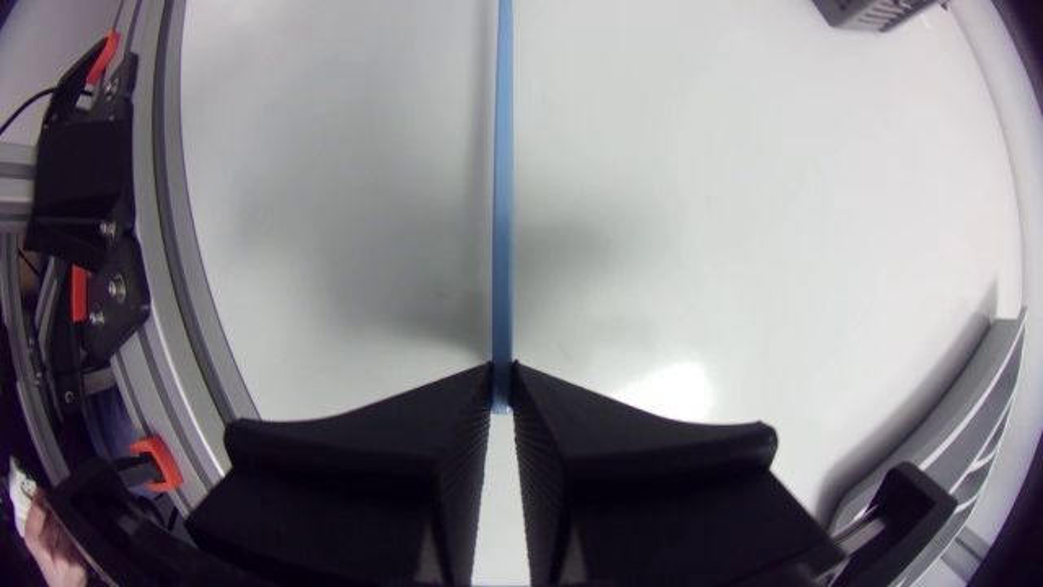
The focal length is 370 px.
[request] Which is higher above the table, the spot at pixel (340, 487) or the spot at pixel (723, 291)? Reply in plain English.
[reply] It's the spot at pixel (340, 487).
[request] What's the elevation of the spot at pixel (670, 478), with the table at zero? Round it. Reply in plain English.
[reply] Its height is 9 centimeters.
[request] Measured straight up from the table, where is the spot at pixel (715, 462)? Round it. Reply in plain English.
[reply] It's 9 centimeters up.
